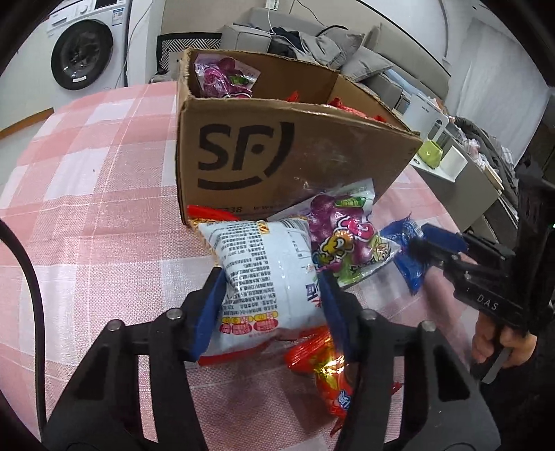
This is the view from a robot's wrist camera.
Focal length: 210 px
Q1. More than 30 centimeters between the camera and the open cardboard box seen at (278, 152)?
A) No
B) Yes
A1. A

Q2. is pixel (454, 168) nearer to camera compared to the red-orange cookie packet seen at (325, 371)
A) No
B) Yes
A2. A

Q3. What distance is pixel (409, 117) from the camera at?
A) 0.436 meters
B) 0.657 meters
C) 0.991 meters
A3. C

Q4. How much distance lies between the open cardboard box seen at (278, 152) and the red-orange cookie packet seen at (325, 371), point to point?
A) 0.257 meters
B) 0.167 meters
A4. B

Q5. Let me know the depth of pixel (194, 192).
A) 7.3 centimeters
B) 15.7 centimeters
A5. B

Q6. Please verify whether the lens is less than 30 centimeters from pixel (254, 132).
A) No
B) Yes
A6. B

